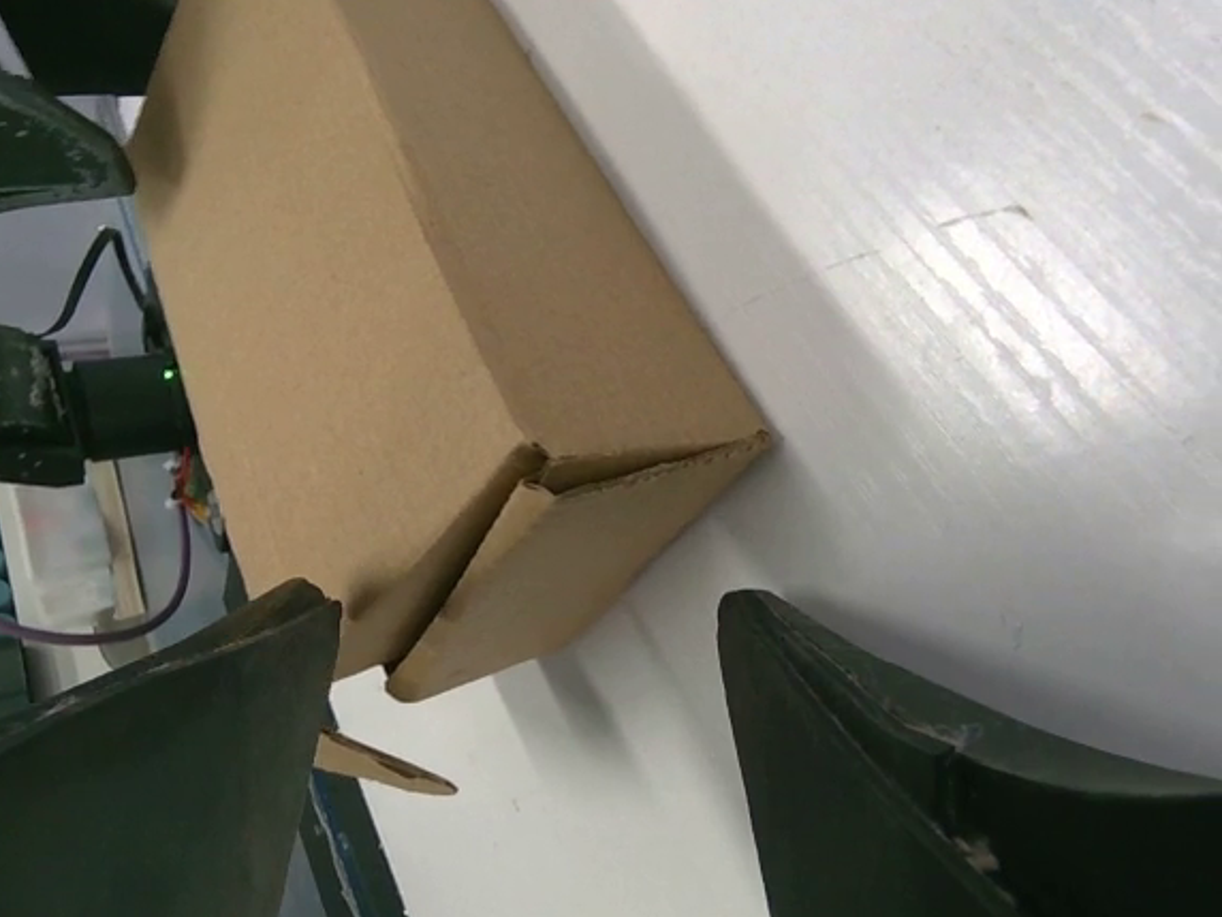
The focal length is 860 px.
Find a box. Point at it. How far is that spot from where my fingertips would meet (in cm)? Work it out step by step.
Where the fingertips would meet: pixel (532, 608), depth ≈ 14.9 cm
Box: pixel (466, 407), depth ≈ 13.3 cm
Forward = object depth - fingertip depth = 13.3 - 14.9 = -1.6 cm
Right of the fingertips ≈ -1.0 cm
Down from the fingertips ≈ -3.3 cm
Distance = √(forward² + right² + down²) = √((-1.6)² + (-1.0)² + (-3.3)²) = 3.8 cm
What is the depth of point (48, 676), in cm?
213.6
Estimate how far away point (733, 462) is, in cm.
15.0
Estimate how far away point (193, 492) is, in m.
0.53
